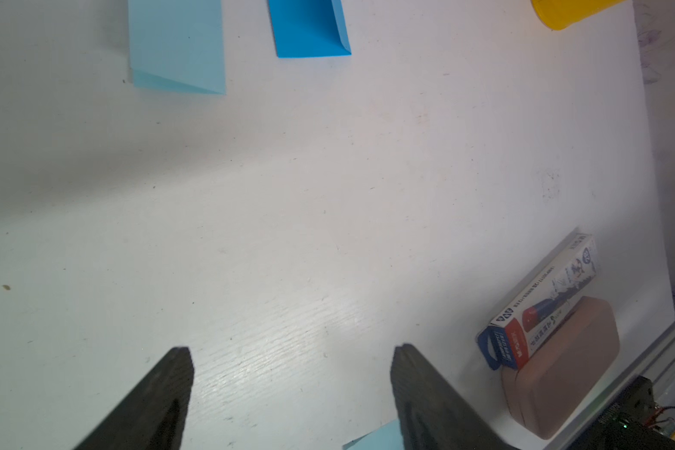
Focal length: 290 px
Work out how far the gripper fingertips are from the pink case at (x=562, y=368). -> 364 millimetres
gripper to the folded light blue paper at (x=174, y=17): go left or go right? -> Left
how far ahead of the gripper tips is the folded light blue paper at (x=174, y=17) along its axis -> 130 millimetres
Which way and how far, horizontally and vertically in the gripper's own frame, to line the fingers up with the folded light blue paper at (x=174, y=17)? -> 69 millimetres to the left and 98 millimetres up
